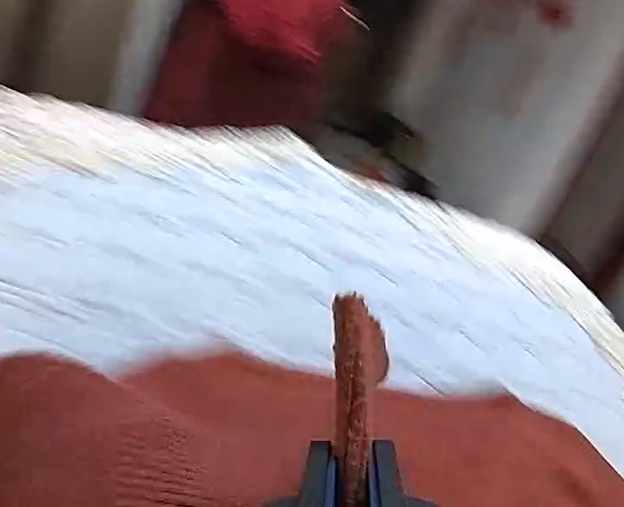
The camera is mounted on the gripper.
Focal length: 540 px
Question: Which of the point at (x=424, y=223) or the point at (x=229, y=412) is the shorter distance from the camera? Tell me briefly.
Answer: The point at (x=229, y=412) is in front.

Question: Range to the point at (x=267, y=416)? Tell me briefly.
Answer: Around 24.3 cm.

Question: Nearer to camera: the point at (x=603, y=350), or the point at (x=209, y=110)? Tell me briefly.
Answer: Closer: the point at (x=603, y=350)

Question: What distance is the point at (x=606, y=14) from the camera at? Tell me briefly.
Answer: Maybe 199.5 cm.

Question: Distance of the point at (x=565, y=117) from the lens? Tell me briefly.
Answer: Its depth is about 223.2 cm.

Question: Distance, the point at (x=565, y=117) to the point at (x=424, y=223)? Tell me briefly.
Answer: Approximately 203.3 cm.

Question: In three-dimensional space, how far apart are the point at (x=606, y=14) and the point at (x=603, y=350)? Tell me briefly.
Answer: Estimated: 216.7 cm.

